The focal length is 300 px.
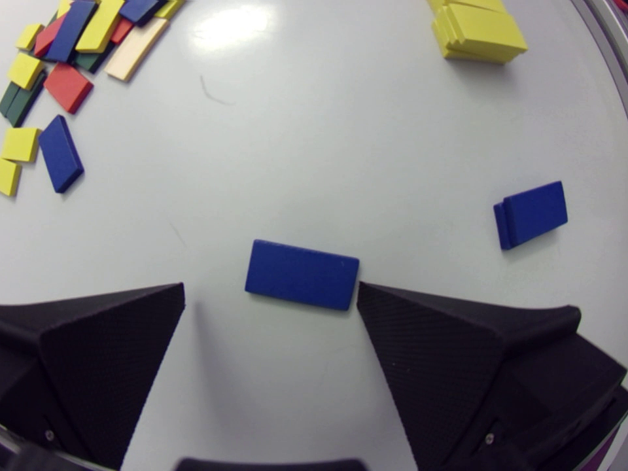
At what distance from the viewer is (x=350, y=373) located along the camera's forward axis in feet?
0.40

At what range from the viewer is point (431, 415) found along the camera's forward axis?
0.210 feet

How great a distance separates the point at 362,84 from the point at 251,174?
6.3cm

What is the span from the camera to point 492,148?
0.392 ft

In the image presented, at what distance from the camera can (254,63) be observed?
115 millimetres

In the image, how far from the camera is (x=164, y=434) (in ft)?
0.40

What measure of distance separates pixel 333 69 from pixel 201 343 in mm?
135

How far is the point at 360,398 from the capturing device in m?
0.12

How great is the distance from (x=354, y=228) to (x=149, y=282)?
0.305ft

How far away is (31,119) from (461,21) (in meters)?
0.25

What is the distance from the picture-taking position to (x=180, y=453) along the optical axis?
0.12 meters

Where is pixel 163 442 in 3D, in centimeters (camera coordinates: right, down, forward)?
(-7.8, 12.0, 12.1)

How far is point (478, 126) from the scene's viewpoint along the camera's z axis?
4.68 inches

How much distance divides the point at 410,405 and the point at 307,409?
0.212 feet

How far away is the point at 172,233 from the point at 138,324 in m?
0.06

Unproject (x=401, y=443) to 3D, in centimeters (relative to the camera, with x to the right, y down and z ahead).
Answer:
(5.0, 10.9, 12.4)

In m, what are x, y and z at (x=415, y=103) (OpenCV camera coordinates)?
(0.047, -0.057, 0.118)

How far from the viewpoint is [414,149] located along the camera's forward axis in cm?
11.9
